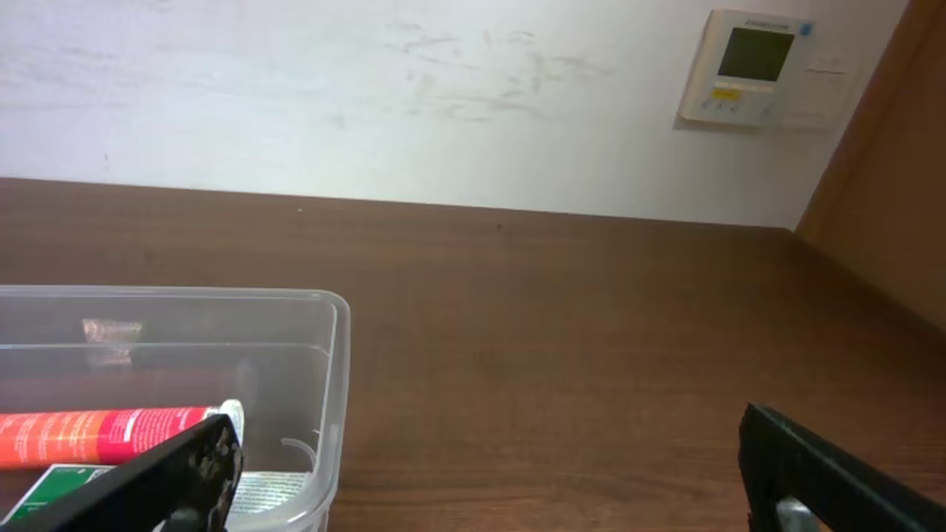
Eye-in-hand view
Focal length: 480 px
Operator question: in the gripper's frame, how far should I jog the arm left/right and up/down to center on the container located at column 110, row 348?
Move the gripper 0.201 meters to the left and 0.081 meters down.
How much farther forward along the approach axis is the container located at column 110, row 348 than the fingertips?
The container located at column 110, row 348 is 0.148 meters ahead.
